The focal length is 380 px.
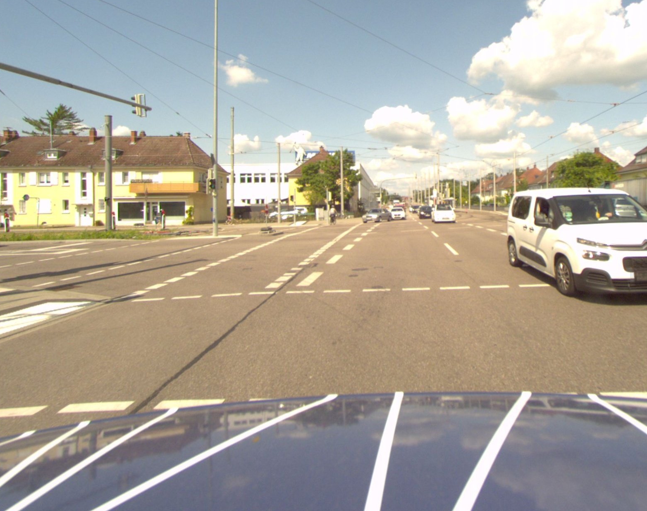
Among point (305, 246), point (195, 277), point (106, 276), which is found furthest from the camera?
point (305, 246)

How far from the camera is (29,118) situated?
6091 centimetres

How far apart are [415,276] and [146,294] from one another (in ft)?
19.2

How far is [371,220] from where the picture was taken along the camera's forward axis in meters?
35.7

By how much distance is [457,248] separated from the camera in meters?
12.8

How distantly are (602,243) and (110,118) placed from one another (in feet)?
110

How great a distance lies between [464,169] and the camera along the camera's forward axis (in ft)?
127

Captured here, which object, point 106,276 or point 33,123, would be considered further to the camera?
point 33,123

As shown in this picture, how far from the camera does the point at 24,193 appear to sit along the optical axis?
46.2m

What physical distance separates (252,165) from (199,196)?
3534 cm

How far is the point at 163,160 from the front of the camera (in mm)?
44052

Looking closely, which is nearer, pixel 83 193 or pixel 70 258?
pixel 70 258

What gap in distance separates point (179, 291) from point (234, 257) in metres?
4.85

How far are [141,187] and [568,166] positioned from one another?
5863 centimetres

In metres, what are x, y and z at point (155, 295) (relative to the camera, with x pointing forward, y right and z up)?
(8.96, -3.35, -0.76)

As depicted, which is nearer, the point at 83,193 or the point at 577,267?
the point at 577,267

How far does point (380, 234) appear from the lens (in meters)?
20.4

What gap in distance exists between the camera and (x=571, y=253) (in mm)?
5407

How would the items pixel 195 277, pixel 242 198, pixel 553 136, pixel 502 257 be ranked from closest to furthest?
pixel 502 257, pixel 195 277, pixel 553 136, pixel 242 198

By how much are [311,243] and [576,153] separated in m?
54.6

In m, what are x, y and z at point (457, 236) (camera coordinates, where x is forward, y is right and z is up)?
(16.61, 6.27, 0.84)

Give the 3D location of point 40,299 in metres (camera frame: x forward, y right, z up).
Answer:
(9.33, -5.62, -0.79)

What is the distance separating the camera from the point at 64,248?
2014cm
